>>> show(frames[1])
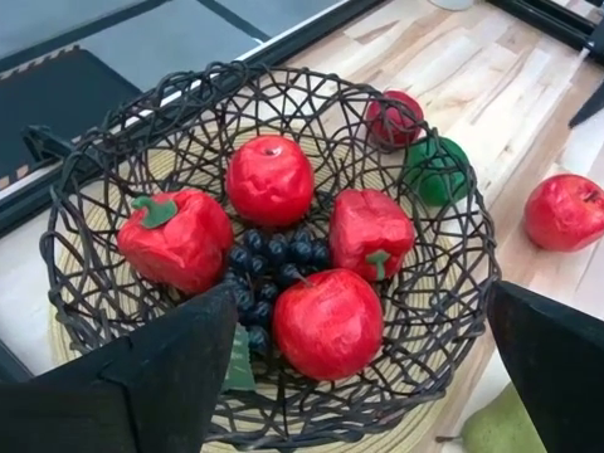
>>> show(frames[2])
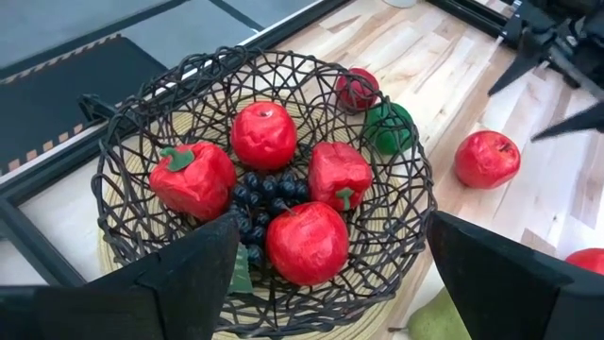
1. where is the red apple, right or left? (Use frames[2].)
right
